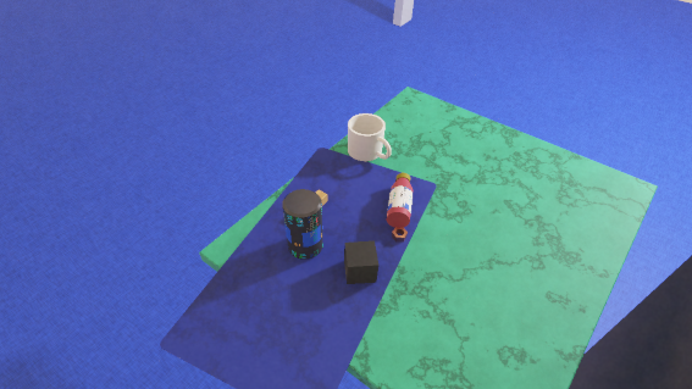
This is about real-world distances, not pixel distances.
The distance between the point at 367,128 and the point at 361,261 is 39.4 cm.
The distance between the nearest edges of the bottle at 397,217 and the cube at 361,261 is 8.5 cm.
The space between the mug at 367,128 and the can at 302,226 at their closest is 23.7 cm.
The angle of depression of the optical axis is 45°.
